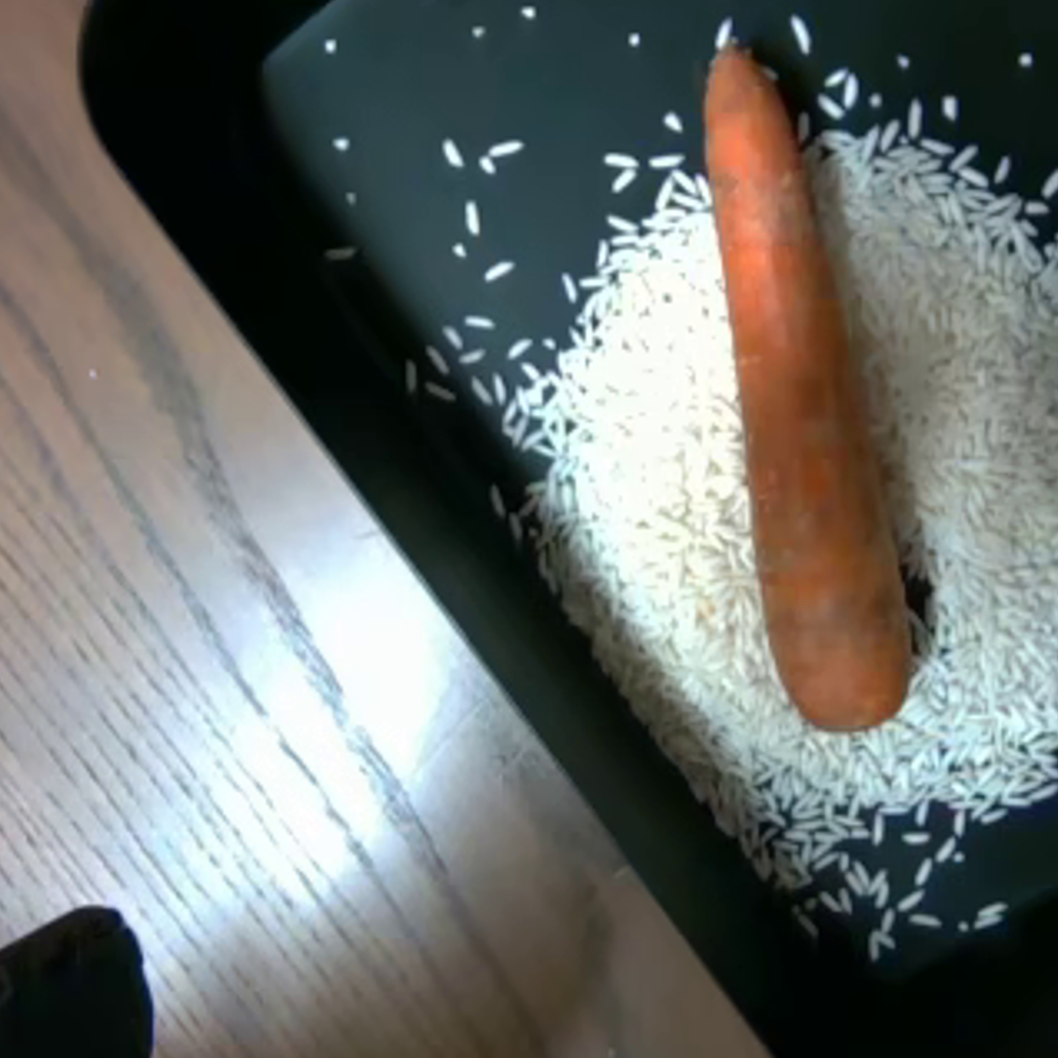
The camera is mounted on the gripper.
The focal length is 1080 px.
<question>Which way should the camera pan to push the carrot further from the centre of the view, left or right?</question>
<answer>Left.</answer>
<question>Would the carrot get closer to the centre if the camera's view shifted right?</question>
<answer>Yes.</answer>
